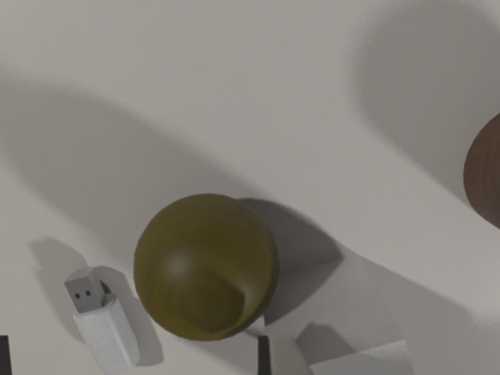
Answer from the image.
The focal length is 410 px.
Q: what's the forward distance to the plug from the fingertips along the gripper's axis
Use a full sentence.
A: In the pointing direction, the distance still to close between the jaws and the plug is 3.3 centimetres.
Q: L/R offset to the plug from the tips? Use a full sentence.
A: The off-center distance of the plug from the gripper centerline is 2.0 centimetres left.
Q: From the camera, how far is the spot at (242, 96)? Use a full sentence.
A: The image puts the spot at (242, 96) at a depth of 12.1 centimetres.
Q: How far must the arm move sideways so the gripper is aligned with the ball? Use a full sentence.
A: Measured sideways from the fingers, the position of the ball is 1.7 centimetres right.
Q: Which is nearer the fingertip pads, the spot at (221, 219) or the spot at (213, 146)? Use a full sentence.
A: Of the spot at (221, 219) and the spot at (213, 146), the one with less distance to the fingertips is the spot at (221, 219).
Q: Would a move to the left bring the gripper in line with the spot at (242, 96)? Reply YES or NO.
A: NO
